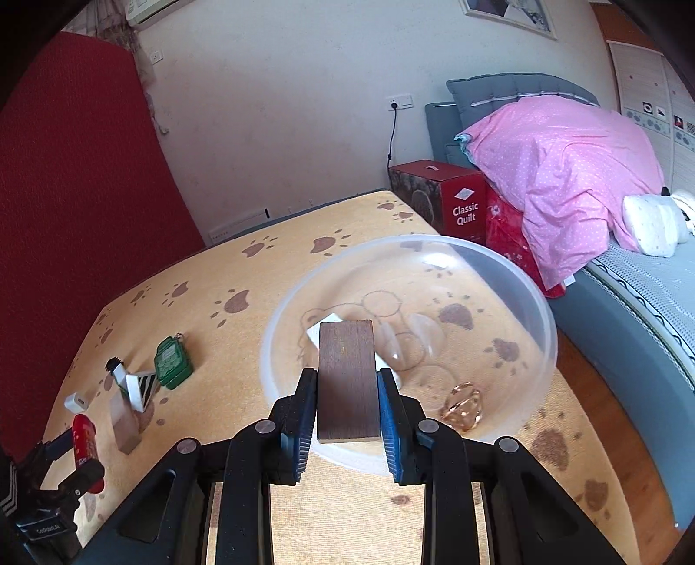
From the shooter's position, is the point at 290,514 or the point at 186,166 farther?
the point at 186,166

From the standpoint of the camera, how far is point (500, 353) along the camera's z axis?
18.4 cm

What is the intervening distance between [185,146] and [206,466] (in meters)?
1.710

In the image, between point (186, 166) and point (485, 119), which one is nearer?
point (485, 119)

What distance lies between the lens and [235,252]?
1.430 ft

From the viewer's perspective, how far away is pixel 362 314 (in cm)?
25.2

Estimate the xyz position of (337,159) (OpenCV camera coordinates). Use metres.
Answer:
(-0.070, -0.860, 1.399)

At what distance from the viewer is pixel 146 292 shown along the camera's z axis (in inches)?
17.38

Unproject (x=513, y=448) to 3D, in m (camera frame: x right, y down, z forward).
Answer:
(0.049, 0.042, 0.060)

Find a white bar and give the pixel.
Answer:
(315, 332)

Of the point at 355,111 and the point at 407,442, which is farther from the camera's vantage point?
the point at 355,111

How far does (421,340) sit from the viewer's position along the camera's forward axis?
21.3cm

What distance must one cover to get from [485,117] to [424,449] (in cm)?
166.6

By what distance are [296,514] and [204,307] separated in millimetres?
289

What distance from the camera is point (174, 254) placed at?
1081 millimetres

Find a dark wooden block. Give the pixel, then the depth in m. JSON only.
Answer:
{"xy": [346, 378], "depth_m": 0.119}

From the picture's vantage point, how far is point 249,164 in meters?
1.315

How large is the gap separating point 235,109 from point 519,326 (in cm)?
163.1

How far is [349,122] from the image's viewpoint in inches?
50.43

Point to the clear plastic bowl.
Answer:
(512, 282)
